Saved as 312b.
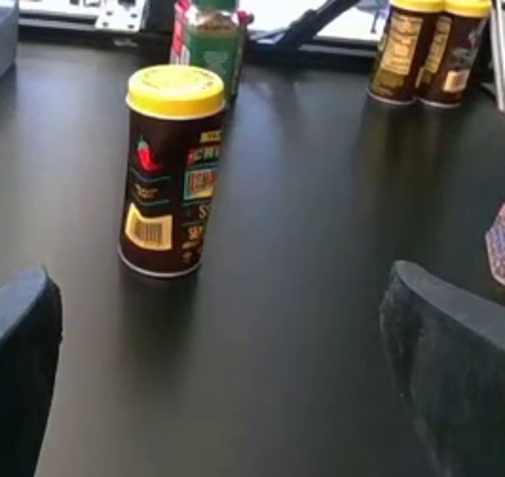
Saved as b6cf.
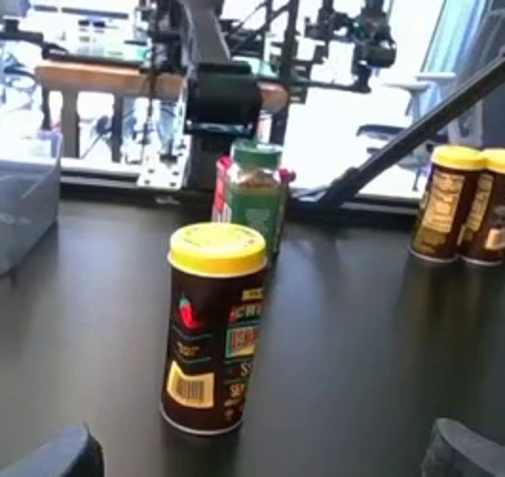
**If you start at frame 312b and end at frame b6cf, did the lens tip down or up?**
up

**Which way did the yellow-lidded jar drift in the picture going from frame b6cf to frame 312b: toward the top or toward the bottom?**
toward the top

